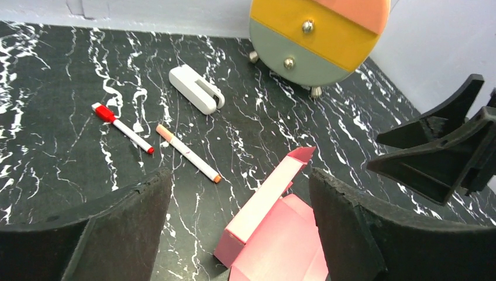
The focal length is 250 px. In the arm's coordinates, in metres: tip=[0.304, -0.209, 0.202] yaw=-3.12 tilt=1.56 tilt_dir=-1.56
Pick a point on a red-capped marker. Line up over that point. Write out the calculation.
Red-capped marker: pixel (106, 114)
Going straight down, the gripper lands at: (191, 257)
Error right in the image ~ -0.145 m
Error up in the image ~ 0.175 m
Image right, in the arm's axes = (cos(yaw), sin(yaw)) = (cos(-3.12), sin(-3.12)) = (-1.000, -0.022)
Image up, in the arm's axes = (-sin(yaw), cos(yaw)) = (0.022, -1.000)
Move = error right * image right + error up * image up = -0.145 * (-1.000, -0.022) + 0.175 * (0.022, -1.000) = (0.149, -0.172) m
Target = tip + move = (0.304, -0.209) + (0.149, -0.172) = (0.453, -0.381) m
Distance to move = sqrt(0.149**2 + (-0.172)**2) = 0.228 m
Lined up before moving (within 0.02 m)? 0.228 >= 0.02, so no
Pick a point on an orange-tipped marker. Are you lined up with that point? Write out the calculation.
Orange-tipped marker: pixel (210, 172)
Going straight down, the gripper lands at: (191, 257)
Error right in the image ~ 0.012 m
Error up in the image ~ 0.109 m
Image right, in the arm's axes = (cos(yaw), sin(yaw)) = (cos(-3.12), sin(-3.12)) = (-1.000, -0.022)
Image up, in the arm's axes = (-sin(yaw), cos(yaw)) = (0.022, -1.000)
Move = error right * image right + error up * image up = 0.012 * (-1.000, -0.022) + 0.109 * (0.022, -1.000) = (-0.010, -0.109) m
Target = tip + move = (0.304, -0.209) + (-0.010, -0.109) = (0.294, -0.318) m
Distance to move = sqrt((-0.010)**2 + (-0.109)**2) = 0.109 m
Lined up (within 0.02 m)? 0.109 >= 0.02, so no
